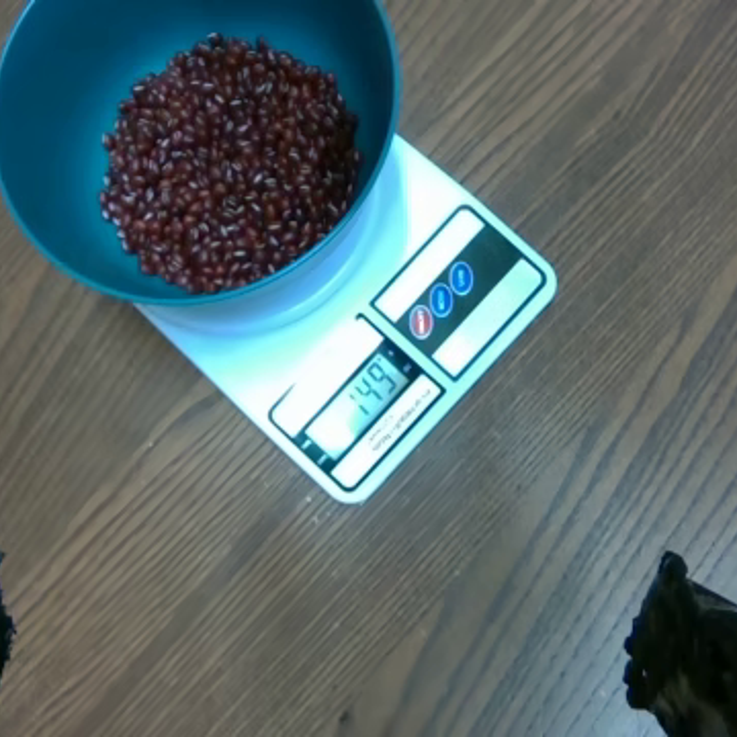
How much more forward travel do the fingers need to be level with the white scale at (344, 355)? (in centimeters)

22.1 centimeters or so.

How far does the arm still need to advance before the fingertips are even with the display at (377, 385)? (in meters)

It's 0.214 meters.

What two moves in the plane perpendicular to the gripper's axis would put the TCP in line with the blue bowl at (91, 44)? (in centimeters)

To center the blue bowl at (91, 44) on the tool axis, the gripper moves 11.1 centimeters to the left and 7.3 centimeters up.

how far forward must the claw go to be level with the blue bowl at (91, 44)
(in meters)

Approx. 0.267 meters.

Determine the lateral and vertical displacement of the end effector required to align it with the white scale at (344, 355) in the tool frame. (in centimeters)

The gripper should go 0.6 centimeters to the right and 6.3 centimeters down.

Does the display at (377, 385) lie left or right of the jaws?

Right for the display at (377, 385).

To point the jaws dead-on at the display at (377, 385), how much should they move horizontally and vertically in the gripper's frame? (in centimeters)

To center the display at (377, 385) on the tool axis, the gripper moves 2.2 centimeters to the right and 7.6 centimeters down.

